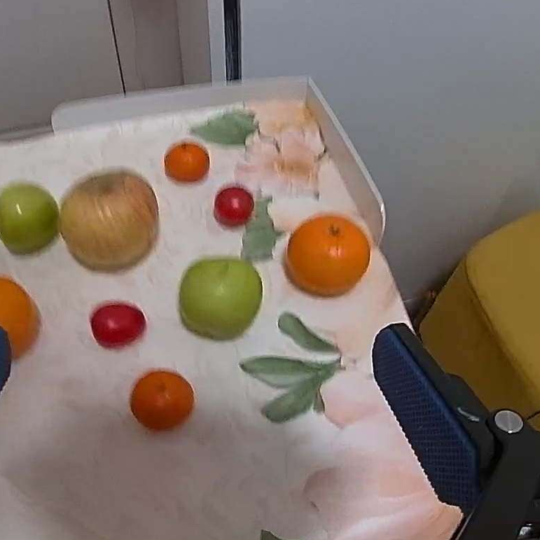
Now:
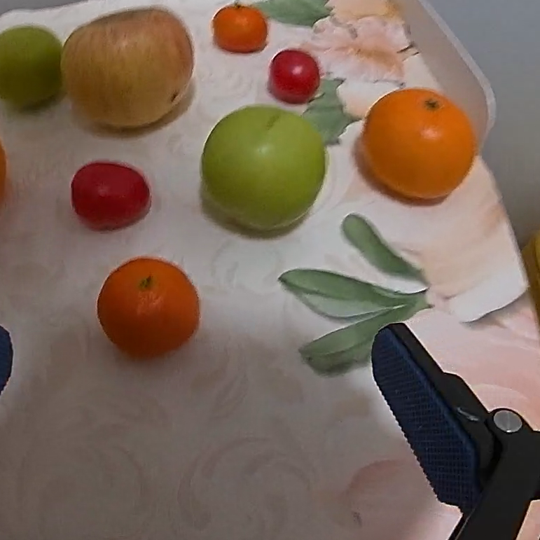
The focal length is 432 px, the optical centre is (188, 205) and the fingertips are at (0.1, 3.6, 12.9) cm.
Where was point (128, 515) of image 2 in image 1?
[172, 529]
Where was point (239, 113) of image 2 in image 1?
[202, 263]
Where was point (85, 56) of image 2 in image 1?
[82, 222]
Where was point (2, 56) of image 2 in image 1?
[7, 213]
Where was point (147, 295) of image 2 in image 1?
[163, 394]
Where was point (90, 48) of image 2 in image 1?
[84, 217]
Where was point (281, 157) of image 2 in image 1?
[233, 292]
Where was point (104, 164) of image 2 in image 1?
[111, 306]
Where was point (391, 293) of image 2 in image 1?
[316, 364]
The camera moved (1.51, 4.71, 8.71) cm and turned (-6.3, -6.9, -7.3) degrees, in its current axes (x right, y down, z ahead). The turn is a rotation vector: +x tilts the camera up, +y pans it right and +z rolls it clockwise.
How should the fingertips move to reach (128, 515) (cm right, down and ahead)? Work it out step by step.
Match in image 1: (172, 529)
Lens distortion: too large to triangulate
Depth: about 11.7 cm
Right of the camera: about -2.0 cm
Down from the camera: about 10.5 cm
From the fingertips = (right, down, depth) - fingertips = (-2.0, 10.5, 11.7) - (0.1, 3.6, 12.9) = (-2.1, 6.9, -1.2) cm
Would closing now pinch that exact spot? no
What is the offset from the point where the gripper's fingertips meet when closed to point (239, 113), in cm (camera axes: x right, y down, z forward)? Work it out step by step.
Match in image 1: (202, 263)
Lens distortion: small
Corrected for the turn = (202, 263) rotated by (6.3, 6.9, 7.3) degrees = (250, 220)
Shift in y = 220 - 113 = 107 px
Pixels from centre = 220 - 205 = 15 px
Depth = (focal length * move down - pixels from centre * move ahead) / shift = (432 * 4.71 - 15 * 8.71) / 107 = (2034.72 - 130.65) / 107 = 1904.07 / 107 = 17.8 cm
Right of the camera = (x - centre x) * depth / focal length = (239 - 188) * 17.8 / 432 = 2.1 cm
Down from the camera = (y - centre y) * depth / focal length = (113 - 205) * 17.8 / 432 = -3.8 cm
From the fingertips = (right, down, depth) - fingertips = (2.1, -3.8, 17.8) - (0.1, 3.6, 12.9) = (2.0, -7.4, 4.9) cm
Would closing now pinch that exact spot? no
